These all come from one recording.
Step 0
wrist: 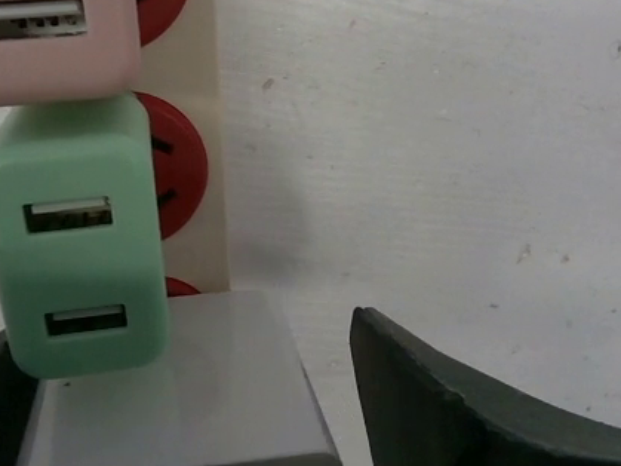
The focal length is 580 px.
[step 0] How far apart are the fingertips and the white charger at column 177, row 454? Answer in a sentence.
The gap between the jaw tips and the white charger at column 177, row 454 is about 55 millimeters.
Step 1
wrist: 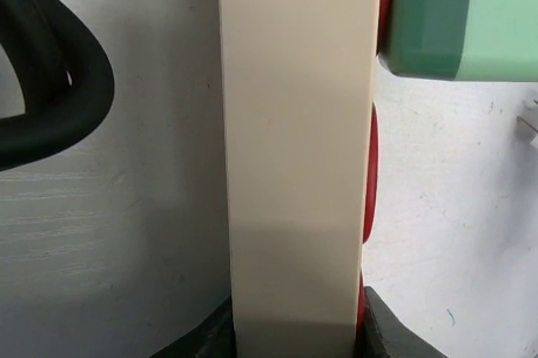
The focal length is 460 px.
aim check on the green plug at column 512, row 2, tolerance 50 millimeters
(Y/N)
N
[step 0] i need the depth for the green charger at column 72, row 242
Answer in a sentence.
The green charger at column 72, row 242 is at a depth of 88 millimeters.
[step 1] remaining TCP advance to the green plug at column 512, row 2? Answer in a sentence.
The forward distance from the fingertips along the tool axis to the green plug at column 512, row 2 is 8 millimeters.
